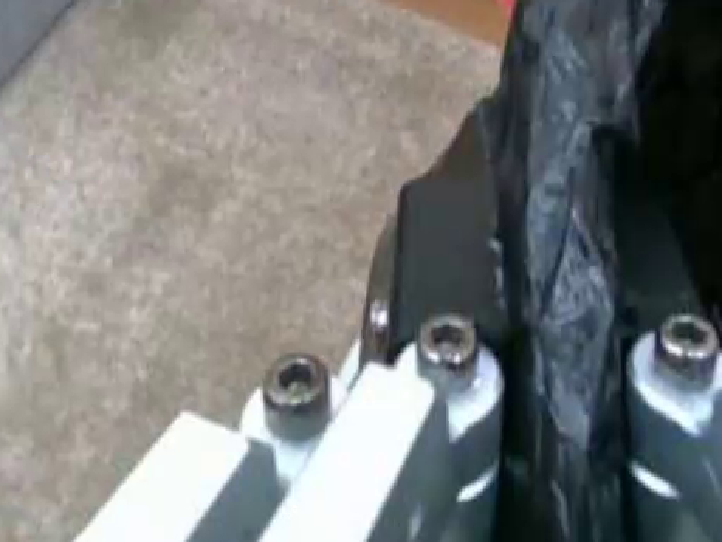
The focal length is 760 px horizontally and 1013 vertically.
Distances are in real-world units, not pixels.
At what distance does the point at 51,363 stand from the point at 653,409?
1.437ft

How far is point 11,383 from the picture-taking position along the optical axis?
0.463 m

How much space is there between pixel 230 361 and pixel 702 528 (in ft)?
1.329

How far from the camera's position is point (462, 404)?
3.69 inches

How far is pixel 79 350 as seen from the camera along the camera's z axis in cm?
47.7

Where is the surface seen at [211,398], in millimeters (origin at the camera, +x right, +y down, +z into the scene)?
(-85, 54, 463)

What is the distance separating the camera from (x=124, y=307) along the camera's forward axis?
1.617 feet

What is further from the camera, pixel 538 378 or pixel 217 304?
pixel 217 304

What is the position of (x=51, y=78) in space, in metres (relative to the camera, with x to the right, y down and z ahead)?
(-0.229, -0.109, 0.586)

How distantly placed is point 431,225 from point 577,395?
0.031 m

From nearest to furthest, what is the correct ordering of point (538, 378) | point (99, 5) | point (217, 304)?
1. point (538, 378)
2. point (217, 304)
3. point (99, 5)

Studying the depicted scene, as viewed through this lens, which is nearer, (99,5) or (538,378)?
(538,378)

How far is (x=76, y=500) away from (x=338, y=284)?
176 mm

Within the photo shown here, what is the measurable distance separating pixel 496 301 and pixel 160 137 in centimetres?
49.5

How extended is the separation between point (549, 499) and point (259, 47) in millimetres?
558

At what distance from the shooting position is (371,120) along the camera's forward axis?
580mm

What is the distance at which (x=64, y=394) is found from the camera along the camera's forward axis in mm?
461

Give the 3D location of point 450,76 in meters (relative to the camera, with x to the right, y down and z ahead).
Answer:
(0.073, -0.118, 0.604)

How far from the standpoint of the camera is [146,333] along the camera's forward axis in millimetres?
483

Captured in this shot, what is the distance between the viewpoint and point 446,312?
101 millimetres

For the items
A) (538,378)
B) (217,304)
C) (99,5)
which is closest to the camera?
(538,378)

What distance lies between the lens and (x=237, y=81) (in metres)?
0.598
